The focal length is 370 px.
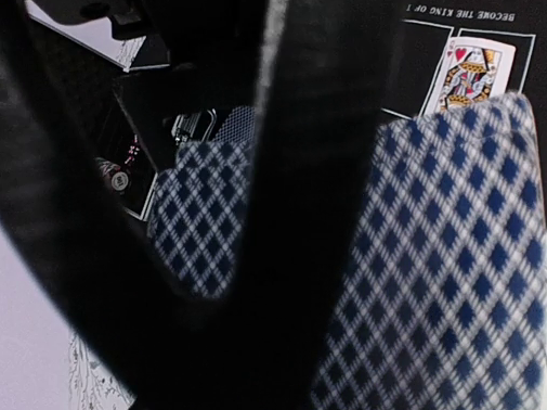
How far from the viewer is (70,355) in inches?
20.65

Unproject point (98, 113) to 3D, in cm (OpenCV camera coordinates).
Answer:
(-28.3, -14.5, 53.7)

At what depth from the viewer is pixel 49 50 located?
43.6cm

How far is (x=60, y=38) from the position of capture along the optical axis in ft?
1.451

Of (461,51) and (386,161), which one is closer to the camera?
(386,161)

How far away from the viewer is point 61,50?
451 millimetres

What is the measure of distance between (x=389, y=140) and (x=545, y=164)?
0.722ft

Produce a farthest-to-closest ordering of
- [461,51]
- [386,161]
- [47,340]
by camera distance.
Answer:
1. [47,340]
2. [461,51]
3. [386,161]

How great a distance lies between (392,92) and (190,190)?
0.277m

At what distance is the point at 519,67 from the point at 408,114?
0.100m

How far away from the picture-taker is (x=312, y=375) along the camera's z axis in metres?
0.056

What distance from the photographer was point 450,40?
267 millimetres

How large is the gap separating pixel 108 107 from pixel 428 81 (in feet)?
1.583

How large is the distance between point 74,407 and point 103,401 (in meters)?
0.113

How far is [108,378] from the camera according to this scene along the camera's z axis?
0.449 metres

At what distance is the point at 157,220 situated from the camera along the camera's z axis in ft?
0.222

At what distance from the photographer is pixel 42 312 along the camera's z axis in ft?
1.671

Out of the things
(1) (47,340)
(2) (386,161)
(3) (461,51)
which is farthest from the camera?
(1) (47,340)

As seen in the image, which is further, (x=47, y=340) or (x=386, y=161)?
(x=47, y=340)

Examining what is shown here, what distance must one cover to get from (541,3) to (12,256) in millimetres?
725

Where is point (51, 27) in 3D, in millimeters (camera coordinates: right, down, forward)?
(-321, -252, 423)

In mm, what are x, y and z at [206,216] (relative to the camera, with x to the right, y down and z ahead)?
(-12, 2, 65)
